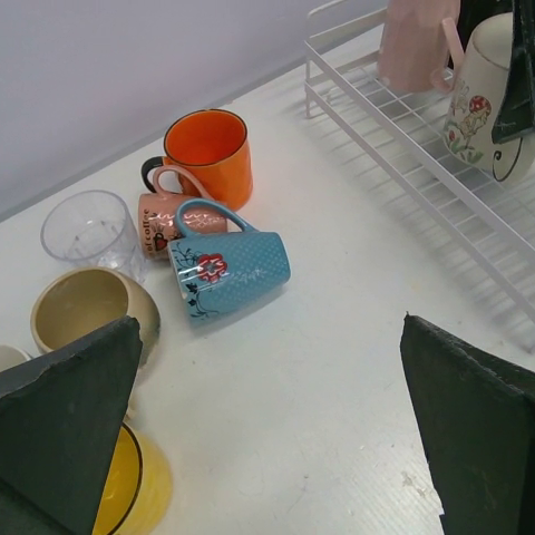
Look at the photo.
fingers closest to the beige mug at (93, 307) or the blue mug at (232, 268): the blue mug
distance from fingertips to the white floral mug at (485, 100): 364 mm
gap fingertips the orange mug at (206, 151): 399 mm
the pink-brown mug at (162, 217) distance from fingertips: 311 mm
the yellow mug at (143, 479) lateral side: left
